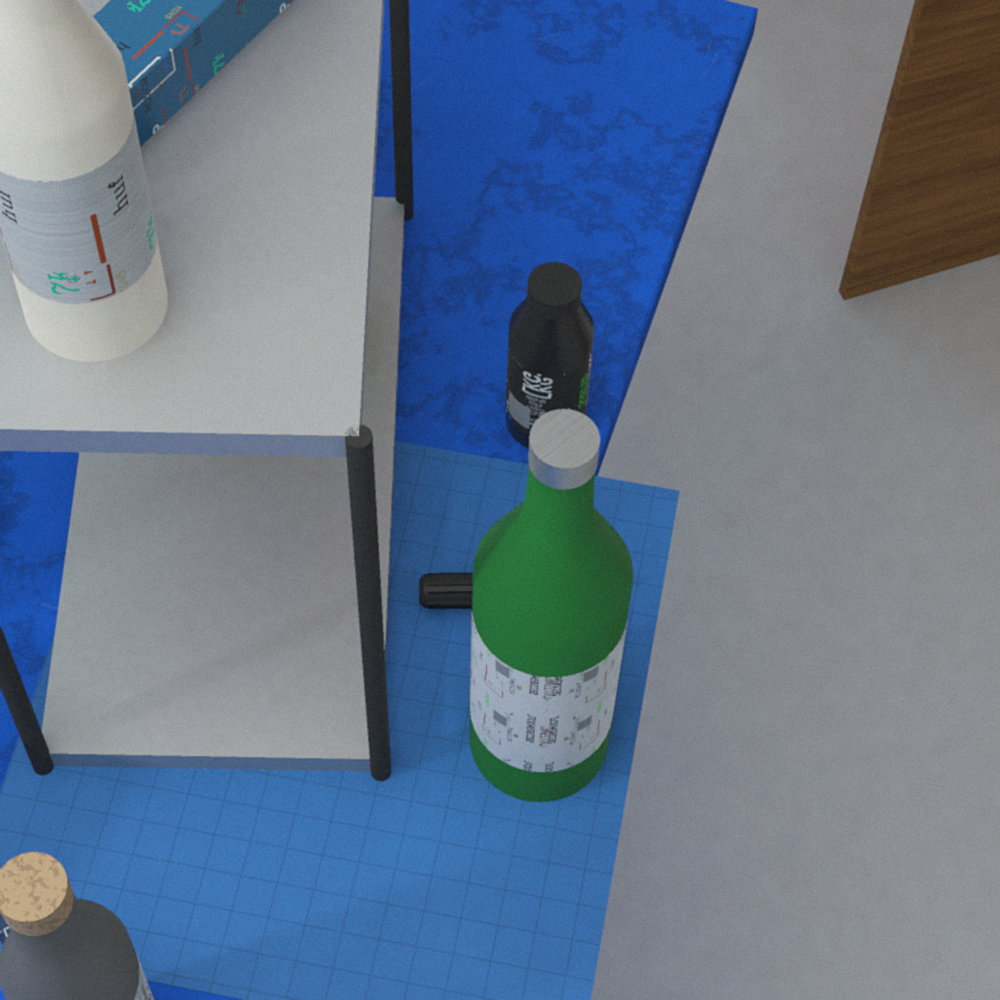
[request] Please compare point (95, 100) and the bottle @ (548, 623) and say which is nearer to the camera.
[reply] point (95, 100)
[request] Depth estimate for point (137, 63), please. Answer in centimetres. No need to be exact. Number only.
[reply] 90
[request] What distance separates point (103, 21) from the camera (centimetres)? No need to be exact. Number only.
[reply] 92
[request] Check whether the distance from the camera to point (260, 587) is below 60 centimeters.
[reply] No.
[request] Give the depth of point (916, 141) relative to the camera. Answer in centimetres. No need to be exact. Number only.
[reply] 209
